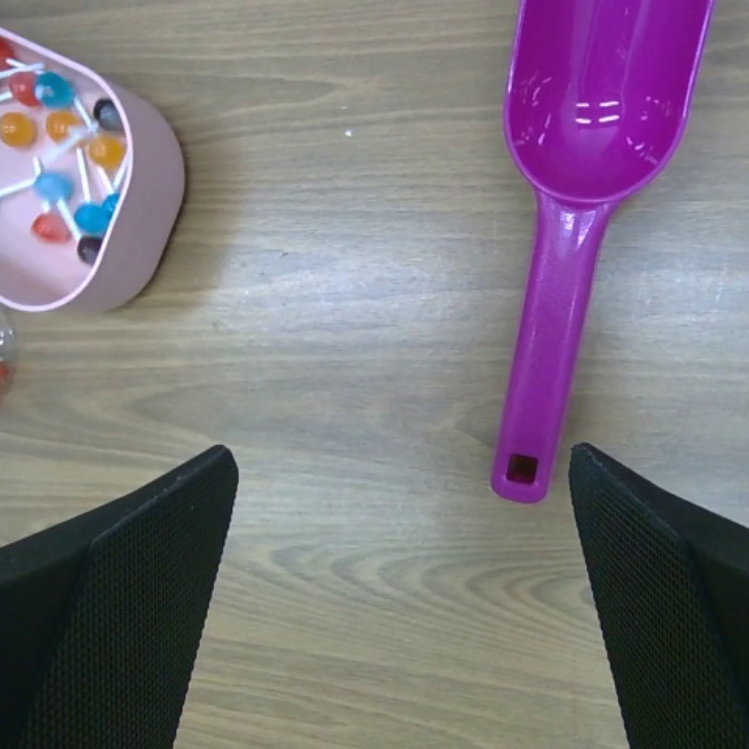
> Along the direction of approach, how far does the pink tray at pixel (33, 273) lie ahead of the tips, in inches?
6.0 in in the pointing direction.
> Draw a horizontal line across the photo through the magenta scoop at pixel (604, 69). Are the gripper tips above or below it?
The gripper tips appear below the magenta scoop at pixel (604, 69) in the photo.
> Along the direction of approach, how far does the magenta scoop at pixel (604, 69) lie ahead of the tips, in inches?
5.5 in in the pointing direction.
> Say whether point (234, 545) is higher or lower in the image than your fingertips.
In the image, point (234, 545) appears lower than the fingertips.
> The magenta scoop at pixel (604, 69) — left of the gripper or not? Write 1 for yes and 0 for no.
0
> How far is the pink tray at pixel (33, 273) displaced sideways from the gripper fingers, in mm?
Roughly 186 mm left for the pink tray at pixel (33, 273).
